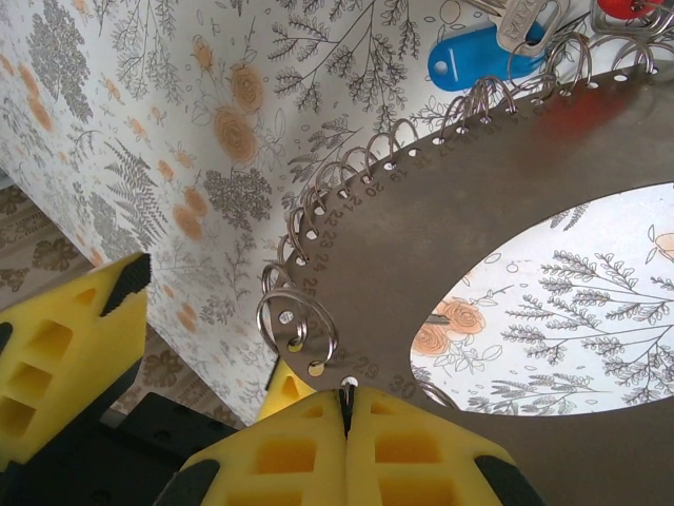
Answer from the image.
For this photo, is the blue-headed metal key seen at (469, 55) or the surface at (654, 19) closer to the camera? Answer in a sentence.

Checking the blue-headed metal key seen at (469, 55) against the surface at (654, 19), the one with less depth is the surface at (654, 19).

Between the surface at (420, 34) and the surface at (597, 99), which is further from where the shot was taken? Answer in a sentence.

Of the surface at (597, 99) and the surface at (420, 34), the one farther from the camera is the surface at (420, 34).

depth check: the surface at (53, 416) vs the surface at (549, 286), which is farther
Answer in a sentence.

Of the surface at (53, 416) and the surface at (549, 286), the more distant from the viewpoint is the surface at (549, 286).

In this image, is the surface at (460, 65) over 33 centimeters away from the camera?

no

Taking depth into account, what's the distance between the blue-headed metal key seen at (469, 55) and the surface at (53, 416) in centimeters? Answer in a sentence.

As the crow flies, the blue-headed metal key seen at (469, 55) to the surface at (53, 416) is 19.4 centimeters.

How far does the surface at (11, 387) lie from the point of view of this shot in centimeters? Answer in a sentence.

Looking through the camera, the surface at (11, 387) is about 11.3 centimeters away.

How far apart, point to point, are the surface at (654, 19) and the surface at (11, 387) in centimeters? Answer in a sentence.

The distance from the surface at (654, 19) to the surface at (11, 387) is 22.8 centimeters.

